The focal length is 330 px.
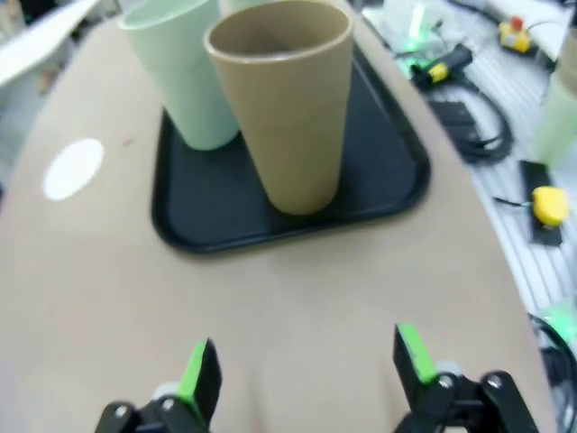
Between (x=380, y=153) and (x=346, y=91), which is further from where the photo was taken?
(x=380, y=153)

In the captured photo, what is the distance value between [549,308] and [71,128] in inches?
28.72

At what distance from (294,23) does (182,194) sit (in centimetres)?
19.0

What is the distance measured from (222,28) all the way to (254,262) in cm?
17.9

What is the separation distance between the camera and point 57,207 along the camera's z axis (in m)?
0.331

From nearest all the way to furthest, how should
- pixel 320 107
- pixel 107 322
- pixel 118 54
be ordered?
pixel 320 107 → pixel 107 322 → pixel 118 54

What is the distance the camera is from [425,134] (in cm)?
31.4

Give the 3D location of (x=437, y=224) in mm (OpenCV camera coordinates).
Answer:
(130, 2, 264)

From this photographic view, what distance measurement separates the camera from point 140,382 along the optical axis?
0.225m

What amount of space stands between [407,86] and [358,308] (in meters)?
0.273

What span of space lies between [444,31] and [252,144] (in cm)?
68.6

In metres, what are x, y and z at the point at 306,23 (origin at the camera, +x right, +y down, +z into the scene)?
(0.013, -0.131, 0.190)

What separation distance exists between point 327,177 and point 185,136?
169 mm

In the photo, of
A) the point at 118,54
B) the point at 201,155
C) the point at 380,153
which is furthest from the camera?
the point at 118,54

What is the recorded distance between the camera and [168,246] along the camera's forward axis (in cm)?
28.5

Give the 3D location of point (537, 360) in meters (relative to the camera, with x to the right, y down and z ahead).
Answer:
(0.201, 0.111, 0.191)

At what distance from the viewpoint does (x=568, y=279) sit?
34.3 cm

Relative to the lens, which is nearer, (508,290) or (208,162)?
(508,290)

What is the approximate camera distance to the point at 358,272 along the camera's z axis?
0.252 metres

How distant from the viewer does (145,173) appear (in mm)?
336

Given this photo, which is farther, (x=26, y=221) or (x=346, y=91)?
(x=26, y=221)

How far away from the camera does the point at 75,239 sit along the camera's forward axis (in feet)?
0.995

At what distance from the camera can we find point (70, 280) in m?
0.278
